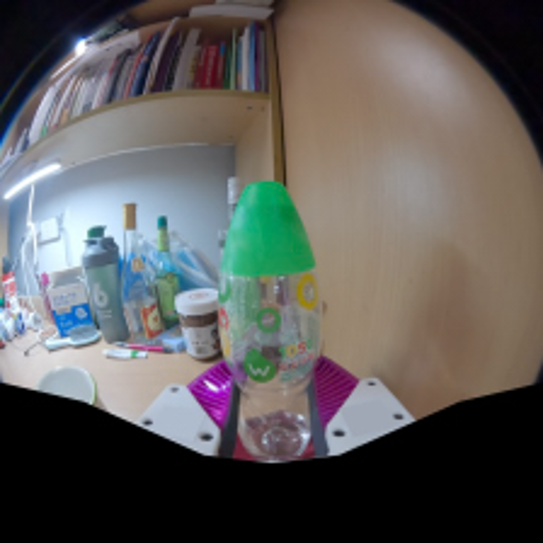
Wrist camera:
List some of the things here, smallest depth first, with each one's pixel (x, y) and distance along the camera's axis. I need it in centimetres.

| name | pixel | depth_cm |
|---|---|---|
| gray shaker bottle | [100, 258] | 29.8 |
| chocolate spread jar | [197, 309] | 29.9 |
| clear glass bottle | [141, 313] | 34.4 |
| clear glass bottle | [166, 270] | 40.8 |

